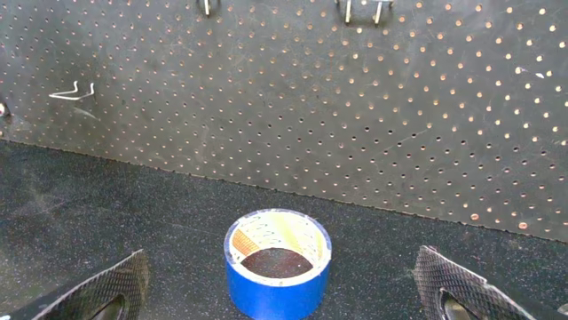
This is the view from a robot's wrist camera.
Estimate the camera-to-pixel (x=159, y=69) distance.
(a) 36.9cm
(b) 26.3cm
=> (a) 36.9cm
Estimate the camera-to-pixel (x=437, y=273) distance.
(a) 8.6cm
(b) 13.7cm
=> (a) 8.6cm
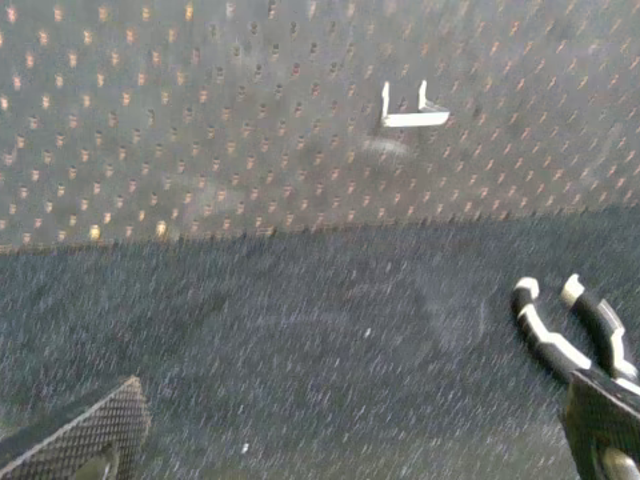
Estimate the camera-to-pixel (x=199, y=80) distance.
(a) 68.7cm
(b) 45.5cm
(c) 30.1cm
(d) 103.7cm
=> (c) 30.1cm
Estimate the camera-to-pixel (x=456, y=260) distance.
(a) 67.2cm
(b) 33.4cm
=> (b) 33.4cm
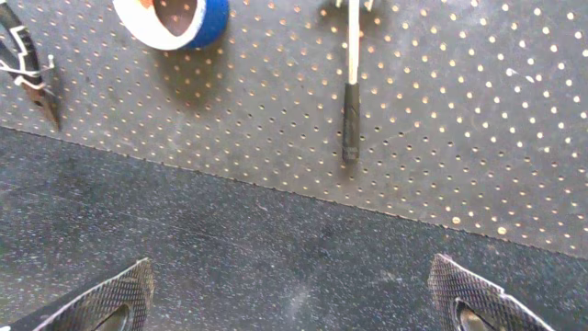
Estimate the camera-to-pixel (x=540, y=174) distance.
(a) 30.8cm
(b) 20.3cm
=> (a) 30.8cm
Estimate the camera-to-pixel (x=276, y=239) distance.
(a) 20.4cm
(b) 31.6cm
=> (b) 31.6cm
